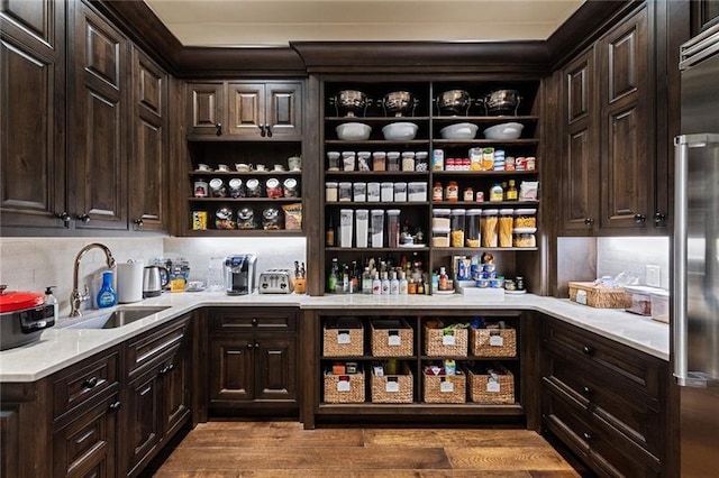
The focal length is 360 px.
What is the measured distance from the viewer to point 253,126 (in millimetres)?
2873

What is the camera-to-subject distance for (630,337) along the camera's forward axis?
5.60 feet

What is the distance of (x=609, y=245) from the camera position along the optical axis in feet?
8.64

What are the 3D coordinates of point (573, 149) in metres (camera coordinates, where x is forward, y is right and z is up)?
(2.51, 1.48, 0.62)

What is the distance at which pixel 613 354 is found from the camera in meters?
1.78

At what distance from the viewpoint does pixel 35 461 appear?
1.29 m

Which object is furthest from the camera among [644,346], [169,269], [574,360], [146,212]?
[169,269]

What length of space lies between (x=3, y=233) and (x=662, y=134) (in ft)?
9.88

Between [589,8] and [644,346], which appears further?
[589,8]

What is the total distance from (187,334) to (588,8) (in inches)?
129

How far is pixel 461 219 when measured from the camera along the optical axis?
116 inches

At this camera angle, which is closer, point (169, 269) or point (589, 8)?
point (589, 8)

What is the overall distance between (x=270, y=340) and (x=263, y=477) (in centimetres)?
83

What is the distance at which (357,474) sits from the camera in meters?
2.07

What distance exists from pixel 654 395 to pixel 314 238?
83.7 inches

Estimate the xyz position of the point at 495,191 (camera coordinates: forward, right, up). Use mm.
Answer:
(2877, 1082, 379)

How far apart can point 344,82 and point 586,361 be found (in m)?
2.48

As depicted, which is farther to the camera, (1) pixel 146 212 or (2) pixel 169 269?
(2) pixel 169 269

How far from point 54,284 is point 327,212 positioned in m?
1.83

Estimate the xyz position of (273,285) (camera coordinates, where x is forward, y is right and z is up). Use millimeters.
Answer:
(2869, -680, -369)

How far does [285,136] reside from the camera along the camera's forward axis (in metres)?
2.87

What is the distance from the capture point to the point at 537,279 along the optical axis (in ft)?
9.26

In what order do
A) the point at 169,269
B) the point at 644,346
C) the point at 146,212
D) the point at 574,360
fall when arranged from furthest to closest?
the point at 169,269 → the point at 146,212 → the point at 574,360 → the point at 644,346
